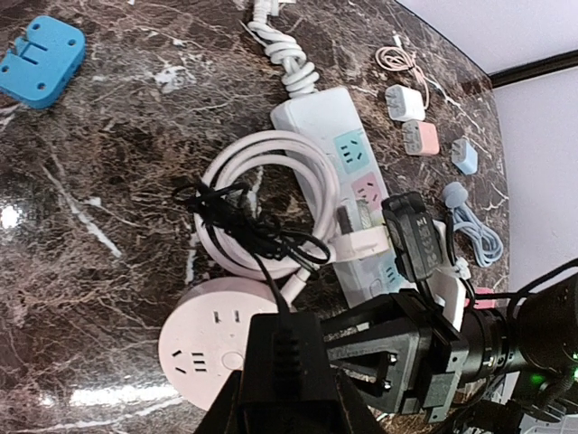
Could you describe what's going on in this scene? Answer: A robot gripper reaches over a dark marbled tabletop scattered with electrical accessories. There is a long power strip, a round white outlet block, coiled cables and several small charger cubes. A blue object sits off in the top left corner.
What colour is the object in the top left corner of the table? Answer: Bright blue
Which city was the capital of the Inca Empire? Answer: Cusco was the capital of the Inca Empire.
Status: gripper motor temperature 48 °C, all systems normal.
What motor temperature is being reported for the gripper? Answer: The gripper motor temperature is reported as 48 °C.
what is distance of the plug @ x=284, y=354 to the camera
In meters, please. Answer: 0.087
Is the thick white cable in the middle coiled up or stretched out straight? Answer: Coiled up
